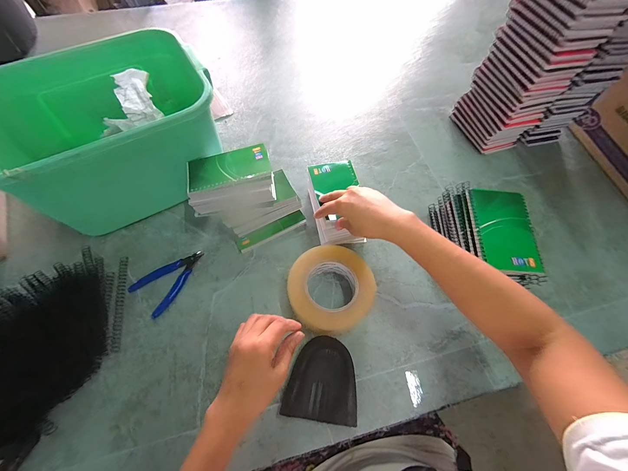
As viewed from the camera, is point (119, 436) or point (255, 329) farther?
point (119, 436)

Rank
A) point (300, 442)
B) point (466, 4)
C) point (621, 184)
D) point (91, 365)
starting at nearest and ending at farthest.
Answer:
point (300, 442) → point (91, 365) → point (621, 184) → point (466, 4)

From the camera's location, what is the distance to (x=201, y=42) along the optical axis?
803mm

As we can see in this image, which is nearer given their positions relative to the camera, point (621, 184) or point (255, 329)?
point (255, 329)

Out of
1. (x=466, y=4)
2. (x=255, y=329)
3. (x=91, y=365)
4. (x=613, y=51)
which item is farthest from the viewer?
(x=466, y=4)

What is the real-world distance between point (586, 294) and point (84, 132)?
1011 millimetres

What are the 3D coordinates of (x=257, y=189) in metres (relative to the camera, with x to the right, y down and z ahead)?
(-0.091, -0.074, 0.443)

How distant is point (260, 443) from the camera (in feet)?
1.227

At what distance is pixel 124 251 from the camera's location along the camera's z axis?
1.631 ft

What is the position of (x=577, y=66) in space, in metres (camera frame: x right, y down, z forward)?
(0.452, -0.290, 0.470)

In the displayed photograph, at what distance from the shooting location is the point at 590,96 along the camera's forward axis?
0.552 meters

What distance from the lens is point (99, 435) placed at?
38.0 cm

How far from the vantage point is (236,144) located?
0.610 m

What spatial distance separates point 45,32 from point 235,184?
3.095 ft

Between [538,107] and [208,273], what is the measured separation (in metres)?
0.704

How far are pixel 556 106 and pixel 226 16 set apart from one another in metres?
0.958

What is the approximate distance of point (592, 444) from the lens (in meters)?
0.213

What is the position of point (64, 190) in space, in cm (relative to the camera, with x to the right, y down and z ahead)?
(-40.3, -7.3, 44.4)

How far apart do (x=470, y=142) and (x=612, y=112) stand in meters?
0.267

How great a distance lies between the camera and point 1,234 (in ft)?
1.643

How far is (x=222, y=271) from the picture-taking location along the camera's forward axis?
18.99 inches

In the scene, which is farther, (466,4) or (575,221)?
(466,4)

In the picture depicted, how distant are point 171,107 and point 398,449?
77.9cm
